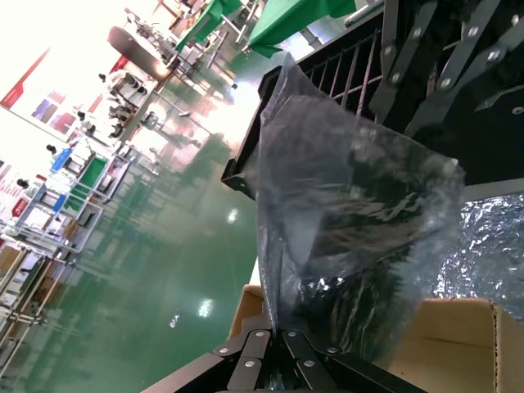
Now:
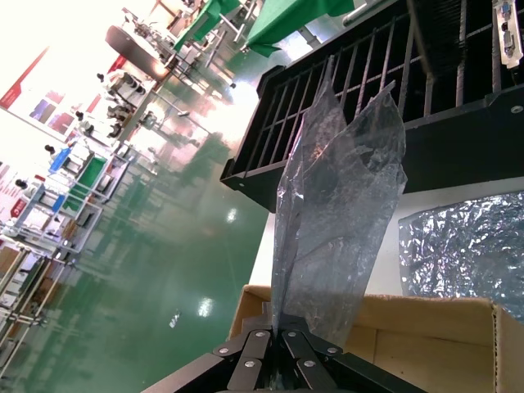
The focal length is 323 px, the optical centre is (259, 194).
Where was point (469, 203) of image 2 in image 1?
[470, 204]
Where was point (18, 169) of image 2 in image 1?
[19, 168]
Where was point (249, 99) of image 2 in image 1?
[250, 100]
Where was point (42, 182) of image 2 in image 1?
[44, 182]
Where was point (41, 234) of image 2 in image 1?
[42, 234]
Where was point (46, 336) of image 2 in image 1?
[46, 336]
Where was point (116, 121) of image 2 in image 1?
[118, 121]
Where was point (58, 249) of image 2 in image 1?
[59, 248]
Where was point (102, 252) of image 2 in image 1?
[103, 252]
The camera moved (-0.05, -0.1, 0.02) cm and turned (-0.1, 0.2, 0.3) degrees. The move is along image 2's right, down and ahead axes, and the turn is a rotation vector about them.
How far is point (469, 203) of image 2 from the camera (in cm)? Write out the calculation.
Same point in image 1: (470, 204)
Lens distortion: small
Without the rotation = (470, 204) rotated by (0.1, -0.2, -0.3) degrees = (468, 202)
Parallax in x = 468 - 469 = -1 px, too small to triangulate
Depth ≈ 42.5 cm
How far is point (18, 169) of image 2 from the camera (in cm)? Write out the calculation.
Same point in image 1: (19, 168)
Lens distortion: small
Without the rotation = (19, 168) rotated by (0.1, -0.2, -0.3) degrees = (17, 169)
Parallax in x = 17 - 18 = -1 px, too small to triangulate
Depth ≈ 579.9 cm
